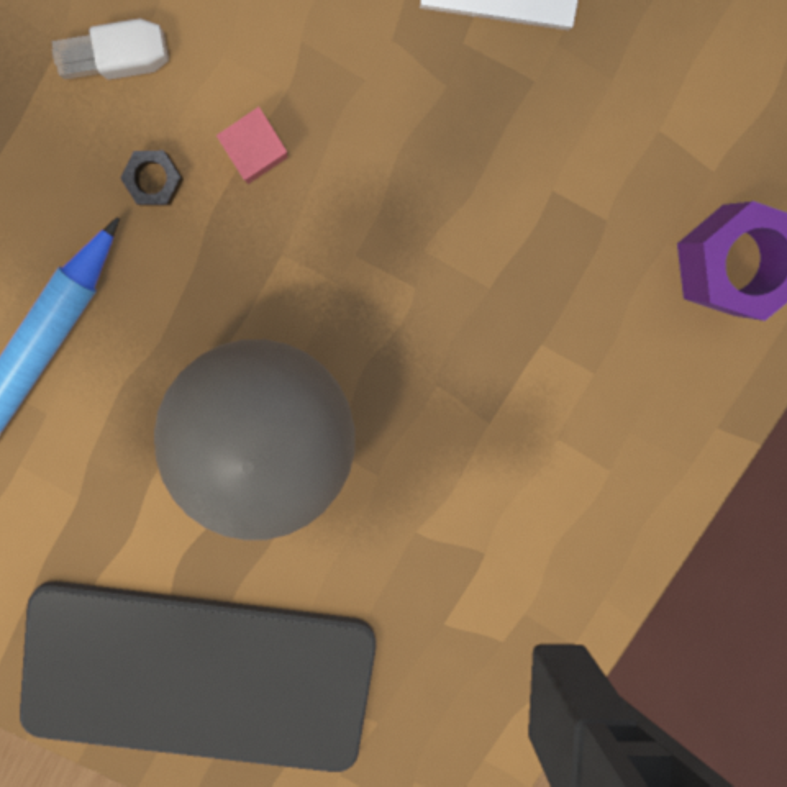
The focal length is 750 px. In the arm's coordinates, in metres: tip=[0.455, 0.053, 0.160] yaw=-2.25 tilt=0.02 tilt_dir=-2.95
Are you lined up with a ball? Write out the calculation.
Ball: at (254, 440)
Going straight down, the gripper lands at: (279, 468)
Error right in the picture ≈ -0.008 m
Error up in the picture ≈ 0.009 m
Picture right, in the arm's axes = (cos(yaw), sin(yaw)) = (cos(-2.25), sin(-2.25)) = (-0.628, -0.778)
Picture up, in the arm's axes = (-sin(yaw), cos(yaw)) = (0.778, -0.628)
Move = error right · picture right + error up · picture up = -0.008 · (-0.628, -0.778) + 0.009 · (0.778, -0.628) = (0.012, 0.001) m
New position = tip + move = (0.455, 0.053) + (0.012, 0.001) = (0.467, 0.054) m
Distance to move = √(0.012² + 0.001²) = 0.012 m
Lined up (within 0.02 m)? 0.012 < 0.02, so yes
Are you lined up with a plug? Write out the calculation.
Plug: at (112, 51)
Going straight down, the gripper lands at: (279, 468)
Error right in the picture ≈ -0.061 m
Error up in the picture ≈ 0.137 m
Picture right, in the arm's axes = (cos(yaw), sin(yaw)) = (cos(-2.25), sin(-2.25)) = (-0.628, -0.778)
Picture up, in the arm's axes = (-sin(yaw), cos(yaw)) = (0.778, -0.628)
Move = error right · picture right + error up · picture up = -0.061 · (-0.628, -0.778) + 0.137 · (0.778, -0.628) = (0.145, -0.039) m
New position = tip + move = (0.455, 0.053) + (0.145, -0.039) = (0.600, 0.014) m
Distance to move = √(0.145² + (-0.039)²) = 0.150 m
Lined up (within 0.02 m)? 0.150 ≥ 0.02, so no
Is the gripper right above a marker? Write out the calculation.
Marker: at (33, 345)
Going straight down, the gripper lands at: (279, 468)
Error right in the picture ≈ -0.095 m
Error up in the picture ≈ 0.032 m
Picture right, in the arm's axes = (cos(yaw), sin(yaw)) = (cos(-2.25), sin(-2.25)) = (-0.628, -0.778)
Picture up, in the arm's axes = (-sin(yaw), cos(yaw)) = (0.778, -0.628)
Move = error right · picture right + error up · picture up = -0.095 · (-0.628, -0.778) + 0.032 · (0.778, -0.628) = (0.085, 0.054) m
New position = tip + move = (0.455, 0.053) + (0.085, 0.054) = (0.540, 0.107) m
Distance to move = √(0.085² + 0.054²) = 0.101 m
Lined up (within 0.02 m)? 0.101 ≥ 0.02, so no
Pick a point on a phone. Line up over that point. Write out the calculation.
Phone: at (195, 676)
Going straight down, the gripper lands at: (279, 468)
Error right in the picture ≈ -0.038 m
Error up in the picture ≈ -0.110 m
Picture right, in the arm's axes = (cos(yaw), sin(yaw)) = (cos(-2.25), sin(-2.25)) = (-0.628, -0.778)
Picture up, in the arm's axes = (-sin(yaw), cos(yaw)) = (0.778, -0.628)
Move = error right · picture right + error up · picture up = -0.038 · (-0.628, -0.778) + (-0.110) · (0.778, -0.628) = (-0.062, 0.099) m
New position = tip + move = (0.455, 0.053) + (-0.062, 0.099) = (0.393, 0.152) m
Distance to move = √((-0.062)² + 0.099²) = 0.117 m
Lined up before the move (within 0.02 m)? 0.117 ≥ 0.02, so no
